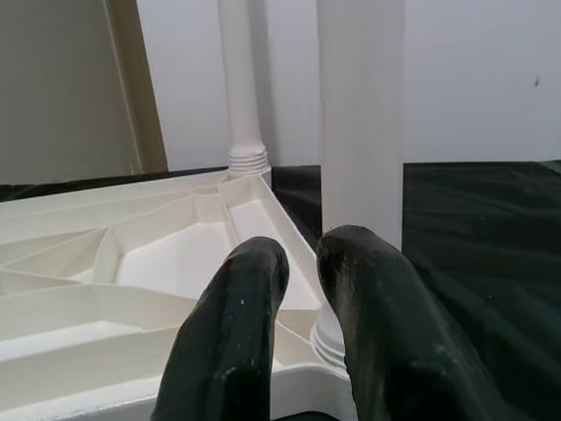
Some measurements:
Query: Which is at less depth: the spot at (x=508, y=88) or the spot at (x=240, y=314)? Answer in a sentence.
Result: Looking at the spot at (x=508, y=88) and the spot at (x=240, y=314), what sits nearer the lens is the spot at (x=240, y=314).
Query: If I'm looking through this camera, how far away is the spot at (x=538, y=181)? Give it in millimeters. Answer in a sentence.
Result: The estimated depth of the spot at (x=538, y=181) from the camera is 529 mm.
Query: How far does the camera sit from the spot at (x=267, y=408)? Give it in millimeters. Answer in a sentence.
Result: The estimated depth of the spot at (x=267, y=408) from the camera is 66 mm.
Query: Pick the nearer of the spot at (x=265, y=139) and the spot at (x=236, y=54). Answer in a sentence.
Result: For the spot at (x=265, y=139) versus the spot at (x=236, y=54), closer to the camera is the spot at (x=236, y=54).
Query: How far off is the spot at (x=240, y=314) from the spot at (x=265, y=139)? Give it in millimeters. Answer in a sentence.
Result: The estimated distance from the spot at (x=240, y=314) to the spot at (x=265, y=139) is 549 mm.
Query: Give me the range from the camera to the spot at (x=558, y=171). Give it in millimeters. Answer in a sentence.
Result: Relative to the camera, the spot at (x=558, y=171) sits at a depth of 552 mm.
